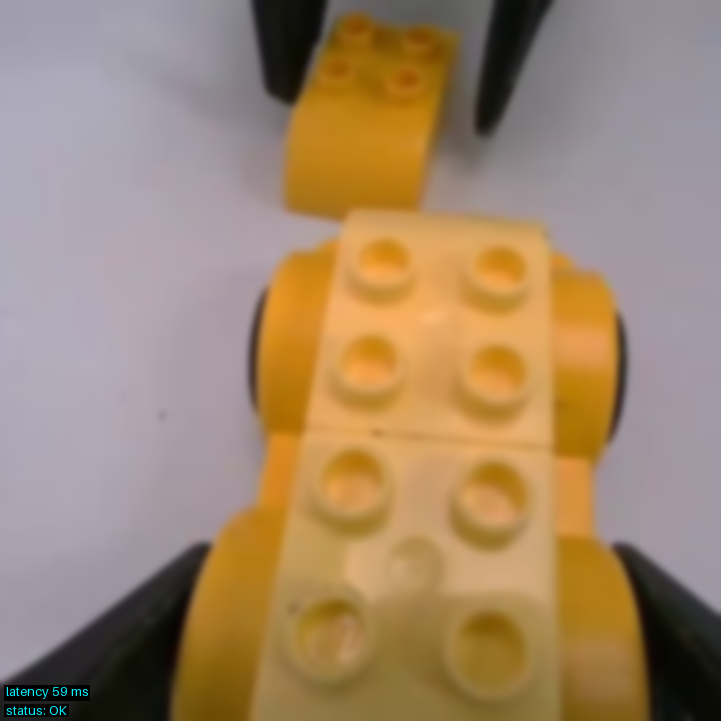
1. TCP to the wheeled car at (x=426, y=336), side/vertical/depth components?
0.3 centimeters right, then 4.1 centimeters up, then 0.4 centimeters forward
